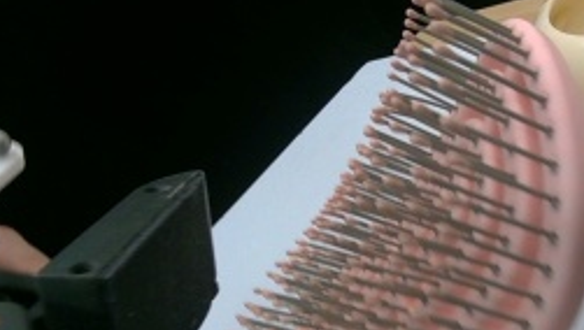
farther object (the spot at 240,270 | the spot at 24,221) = the spot at 24,221
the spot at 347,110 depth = 517 mm
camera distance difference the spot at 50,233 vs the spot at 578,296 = 1080 mm
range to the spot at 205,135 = 1230 mm
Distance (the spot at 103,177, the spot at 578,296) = 1178 mm
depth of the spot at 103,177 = 1160 mm
